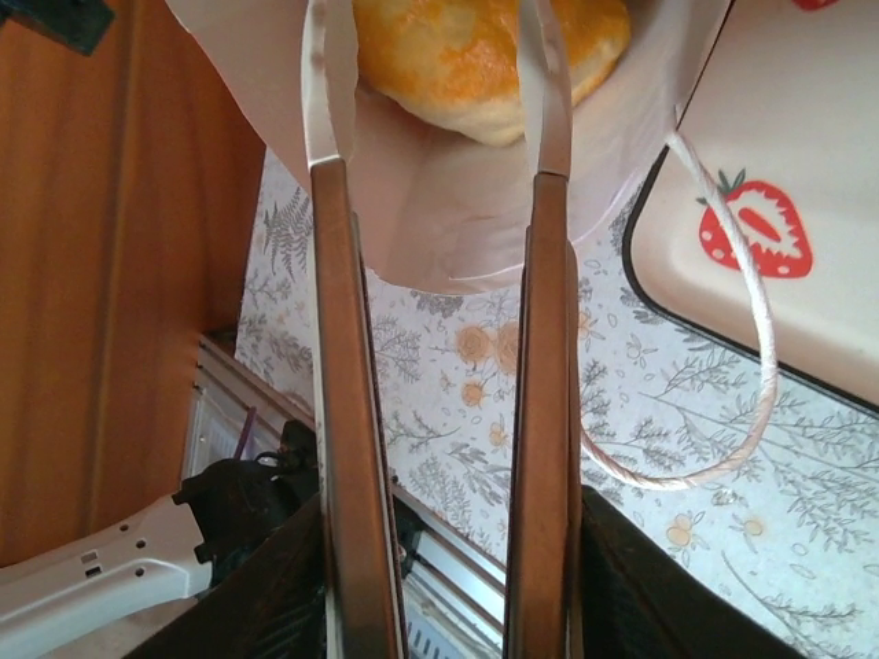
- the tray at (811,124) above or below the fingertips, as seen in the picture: above
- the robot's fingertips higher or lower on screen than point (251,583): higher
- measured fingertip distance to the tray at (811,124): 282 millimeters
